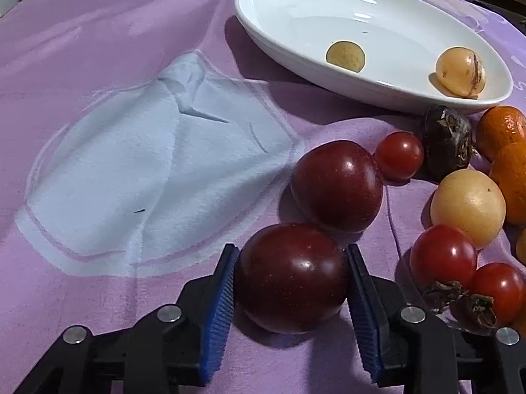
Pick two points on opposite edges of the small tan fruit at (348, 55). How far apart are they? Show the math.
Real size ≈ 2.7 cm
Edges: (328, 48), (365, 62)
Size in pixels = √((365 - 328)² + (62 - 48)²) = 40 px
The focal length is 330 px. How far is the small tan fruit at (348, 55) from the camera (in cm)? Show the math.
Depth = focal length · real size / size in pixels = 330 · 2.7 / 40 = 22.3 cm
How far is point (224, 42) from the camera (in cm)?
23.6
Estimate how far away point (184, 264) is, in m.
0.13
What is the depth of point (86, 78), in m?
0.20
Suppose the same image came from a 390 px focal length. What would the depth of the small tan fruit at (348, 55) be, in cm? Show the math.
Depth = focal length · real size / size in pixels = 390 · 2.7 / 40 = 26.3 cm
